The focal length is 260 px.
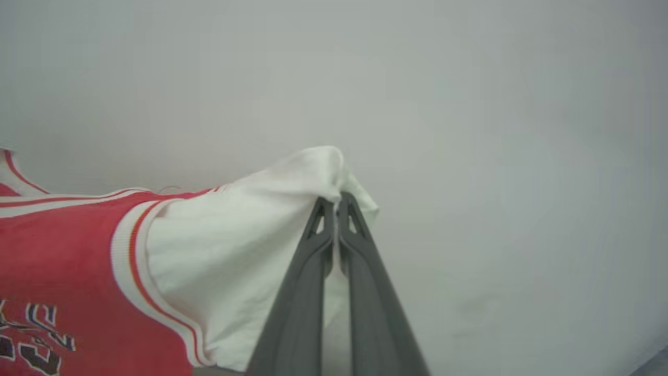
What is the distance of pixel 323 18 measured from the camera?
30.3 cm

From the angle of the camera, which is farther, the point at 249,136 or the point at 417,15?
the point at 249,136

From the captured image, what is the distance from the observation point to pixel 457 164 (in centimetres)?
35.3

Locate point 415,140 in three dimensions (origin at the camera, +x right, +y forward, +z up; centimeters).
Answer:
(11.4, 35.0, 6.2)

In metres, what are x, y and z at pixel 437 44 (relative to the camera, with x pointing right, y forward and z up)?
(0.126, 0.302, 0.169)

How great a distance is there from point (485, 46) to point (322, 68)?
198mm

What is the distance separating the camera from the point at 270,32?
311mm

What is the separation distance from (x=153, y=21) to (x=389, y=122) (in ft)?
1.081

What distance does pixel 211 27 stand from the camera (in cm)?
31.3

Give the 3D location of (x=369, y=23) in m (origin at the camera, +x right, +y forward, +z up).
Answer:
(0.044, 0.300, 0.192)

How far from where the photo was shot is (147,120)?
348 mm

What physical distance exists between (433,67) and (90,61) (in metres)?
0.447

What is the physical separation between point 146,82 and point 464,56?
40.7 centimetres

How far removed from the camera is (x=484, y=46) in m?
0.297

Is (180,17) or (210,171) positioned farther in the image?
(210,171)

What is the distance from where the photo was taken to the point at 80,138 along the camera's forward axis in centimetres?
35.8

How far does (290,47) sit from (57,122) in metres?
0.353

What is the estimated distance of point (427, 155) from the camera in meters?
0.355

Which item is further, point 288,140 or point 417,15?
point 288,140

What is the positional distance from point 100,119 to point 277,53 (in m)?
0.269

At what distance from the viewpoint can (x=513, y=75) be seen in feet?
0.997
